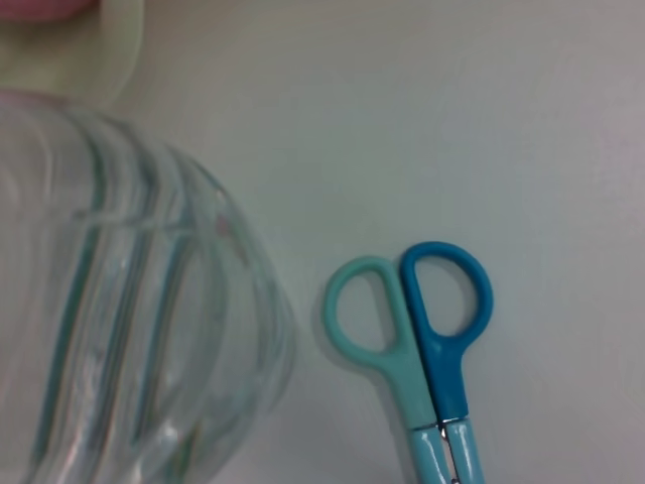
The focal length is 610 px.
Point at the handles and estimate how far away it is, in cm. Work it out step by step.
Location: (413, 308)
Edge pixels: (417, 338), (489, 320)
Apparent span = sqrt((489 - 417)**2 + (338 - 320)**2) = 74 px
Physical span ~ 2.4 cm
Distance = focal length * physical span / apparent span = 610 * 2.4 / 74 = 19.8 cm
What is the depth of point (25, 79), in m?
0.21
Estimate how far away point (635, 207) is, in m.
0.21
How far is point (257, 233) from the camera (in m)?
0.20
